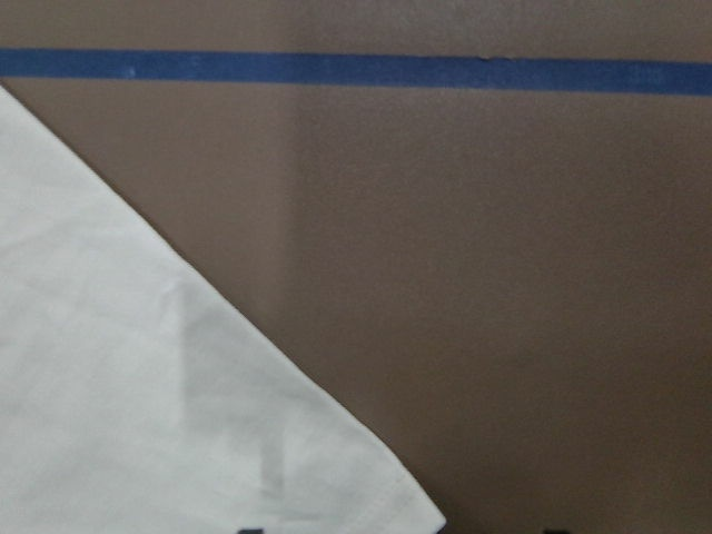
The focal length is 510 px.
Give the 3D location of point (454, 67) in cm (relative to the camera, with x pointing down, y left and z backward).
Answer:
(-6.4, -3.1, -16.5)

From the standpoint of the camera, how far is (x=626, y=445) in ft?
0.539

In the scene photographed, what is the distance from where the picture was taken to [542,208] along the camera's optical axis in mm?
164

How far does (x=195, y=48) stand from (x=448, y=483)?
0.169 m

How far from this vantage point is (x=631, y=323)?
0.534ft

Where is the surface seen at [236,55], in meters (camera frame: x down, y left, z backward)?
(-0.071, 0.041, -0.173)

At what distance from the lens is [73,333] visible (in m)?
0.180

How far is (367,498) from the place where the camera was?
16.9cm

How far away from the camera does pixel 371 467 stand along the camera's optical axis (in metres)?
0.169

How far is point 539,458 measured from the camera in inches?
6.58

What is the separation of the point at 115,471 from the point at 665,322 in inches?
7.49

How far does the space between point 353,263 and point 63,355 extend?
107 mm

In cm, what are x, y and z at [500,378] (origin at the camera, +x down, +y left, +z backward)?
(3.7, -4.6, -16.8)

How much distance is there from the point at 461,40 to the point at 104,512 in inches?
7.89

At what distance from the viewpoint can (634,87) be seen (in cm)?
16.0

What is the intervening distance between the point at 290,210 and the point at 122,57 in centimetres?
7.9

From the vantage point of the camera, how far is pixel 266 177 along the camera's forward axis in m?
0.173

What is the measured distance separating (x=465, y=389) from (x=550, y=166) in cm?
7.7
